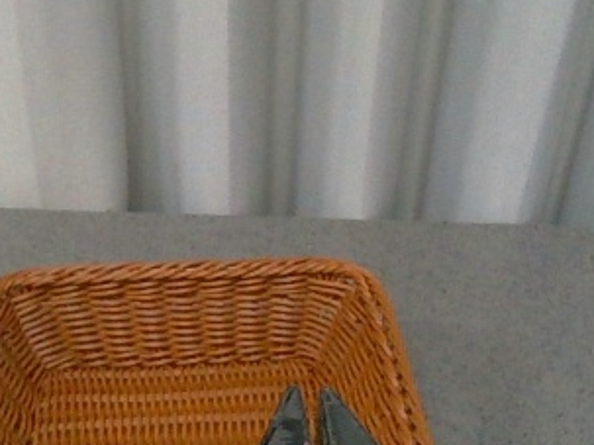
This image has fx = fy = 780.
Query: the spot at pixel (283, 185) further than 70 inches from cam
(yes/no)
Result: No
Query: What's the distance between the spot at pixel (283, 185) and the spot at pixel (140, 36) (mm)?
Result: 183
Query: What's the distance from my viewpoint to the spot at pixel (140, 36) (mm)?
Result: 625
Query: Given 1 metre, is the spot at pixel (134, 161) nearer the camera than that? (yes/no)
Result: Yes
